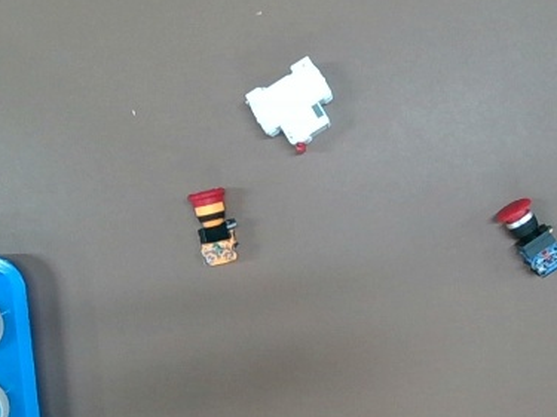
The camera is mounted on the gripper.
Input: Poking the orange-bodied push button near (x=213, y=226) so it drifts away from the blue-bodied red button near (x=532, y=236): right or left side, as the camera sees it?
Output: right
Input: If the blue-bodied red button near (x=532, y=236) and the orange-bodied push button near (x=213, y=226) were packed in a box in reverse order from how the photo shows them, which side would the blue-bodied red button near (x=532, y=236) be on, right or left?
Output: left
Input: If your eyes travel up the frame, which of the white breaker near (x=287, y=103) or the orange-bodied push button near (x=213, y=226) is the final one they meet?
Output: the white breaker
Input: In image coordinates where y increases downward, which object has the smaller y value: the white breaker near (x=287, y=103) or the blue-bodied red button near (x=532, y=236)?
Output: the white breaker
